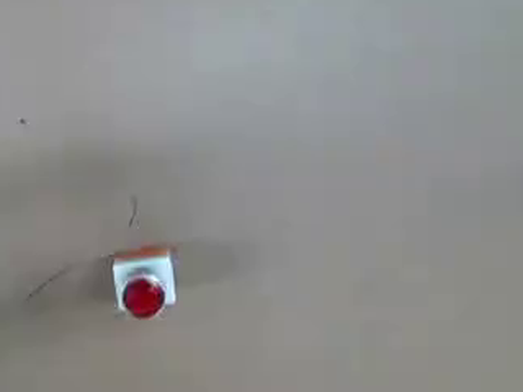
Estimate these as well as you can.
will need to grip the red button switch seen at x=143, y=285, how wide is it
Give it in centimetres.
2.4 cm

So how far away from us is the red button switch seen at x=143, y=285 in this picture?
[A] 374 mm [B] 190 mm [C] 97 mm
[A] 374 mm

